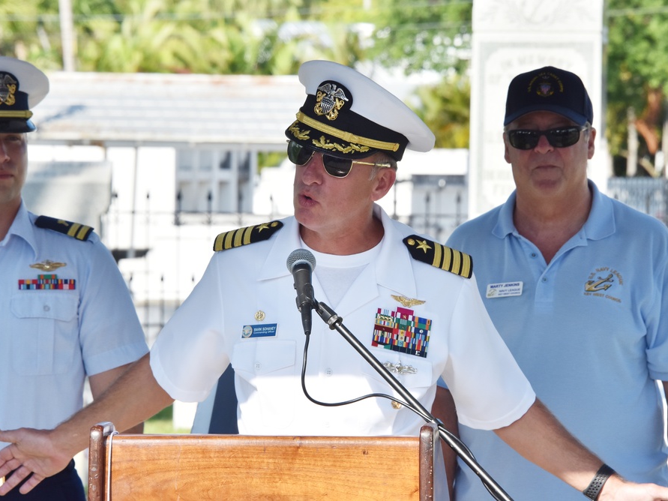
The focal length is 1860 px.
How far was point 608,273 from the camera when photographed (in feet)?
19.4

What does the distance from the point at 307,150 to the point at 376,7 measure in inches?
2356

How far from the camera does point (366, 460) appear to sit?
3543 mm

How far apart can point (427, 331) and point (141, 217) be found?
26422 millimetres

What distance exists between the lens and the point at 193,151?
117 ft

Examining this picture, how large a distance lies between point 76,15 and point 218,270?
220 feet

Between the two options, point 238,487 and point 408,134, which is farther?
point 408,134

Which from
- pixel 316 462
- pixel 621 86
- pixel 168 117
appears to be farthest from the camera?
pixel 621 86

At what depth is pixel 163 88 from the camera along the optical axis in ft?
88.3

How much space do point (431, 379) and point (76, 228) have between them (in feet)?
7.28

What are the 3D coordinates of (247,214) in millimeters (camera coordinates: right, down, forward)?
(-943, -389, 20374)

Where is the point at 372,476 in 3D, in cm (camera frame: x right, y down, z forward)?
(7, 43, 353)

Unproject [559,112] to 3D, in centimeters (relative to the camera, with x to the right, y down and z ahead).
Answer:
(74, -45, 611)

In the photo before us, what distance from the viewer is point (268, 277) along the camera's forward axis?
189 inches

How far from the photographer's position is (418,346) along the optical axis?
470cm

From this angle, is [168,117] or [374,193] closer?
[374,193]

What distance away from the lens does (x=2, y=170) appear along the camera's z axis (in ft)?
20.1

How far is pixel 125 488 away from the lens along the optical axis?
358 cm

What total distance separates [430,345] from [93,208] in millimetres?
6998

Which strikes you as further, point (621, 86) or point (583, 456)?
point (621, 86)

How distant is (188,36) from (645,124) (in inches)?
867

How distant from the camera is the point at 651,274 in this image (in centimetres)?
583

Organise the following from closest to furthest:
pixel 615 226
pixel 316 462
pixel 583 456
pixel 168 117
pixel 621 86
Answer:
1. pixel 316 462
2. pixel 583 456
3. pixel 615 226
4. pixel 168 117
5. pixel 621 86
